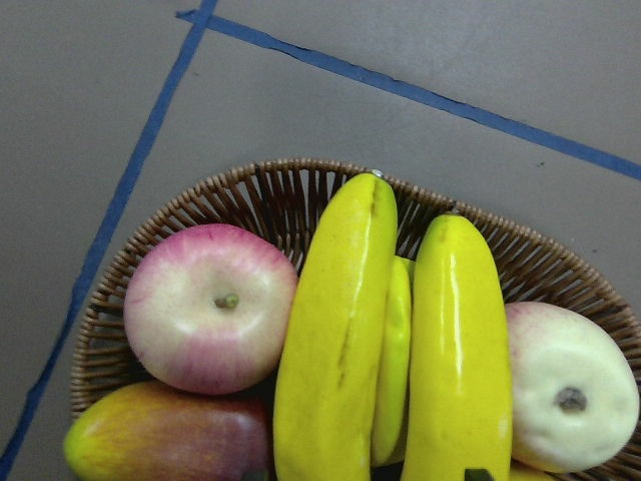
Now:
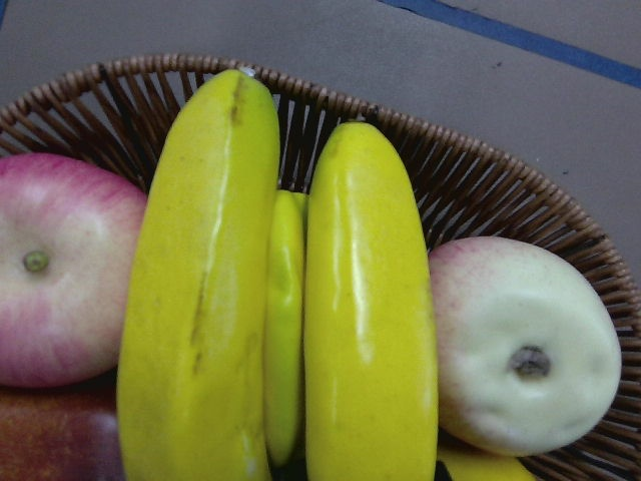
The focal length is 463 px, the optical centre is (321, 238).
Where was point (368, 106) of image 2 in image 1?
[447, 200]
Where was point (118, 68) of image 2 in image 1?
[268, 167]
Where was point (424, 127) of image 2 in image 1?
[489, 217]
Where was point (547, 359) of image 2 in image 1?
[584, 398]
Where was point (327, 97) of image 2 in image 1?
[417, 193]
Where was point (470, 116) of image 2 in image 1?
[518, 203]
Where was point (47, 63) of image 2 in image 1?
[196, 150]
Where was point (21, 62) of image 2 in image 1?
[176, 149]
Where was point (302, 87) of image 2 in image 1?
[400, 185]
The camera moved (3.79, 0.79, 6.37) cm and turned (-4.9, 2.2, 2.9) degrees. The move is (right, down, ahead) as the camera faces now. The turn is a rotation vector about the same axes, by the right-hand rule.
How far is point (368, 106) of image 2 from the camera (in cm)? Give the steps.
Match in image 1: (447, 200)
Lens distortion: small
Corrected for the turn = (447, 200) rotated by (4.9, -2.2, -2.9) degrees = (426, 154)
Shift in x = 426 - 368 = 58 px
Pixels from centre = 426 - 321 = 105 px
Depth = (focal length * move right - pixels from centre * move ahead) / shift = (463 * 3.79 - 105 * 6.37) / 58 = (1754.77 - 668.85) / 58 = 1085.92 / 58 = 18.7 cm
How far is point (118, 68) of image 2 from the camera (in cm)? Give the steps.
Match in image 1: (268, 167)
Lens distortion: small
Corrected for the turn = (268, 167) rotated by (4.9, -2.2, -2.9) degrees = (244, 129)
Shift in x = 244 - 118 = 126 px
Pixels from centre = 244 - 321 = -77 px
Depth = (focal length * move right - pixels from centre * move ahead) / shift = (463 * 3.79 - (-77) * 6.37) / 126 = (1754.77 - (-490.49)) / 126 = 2245.26 / 126 = 17.8 cm
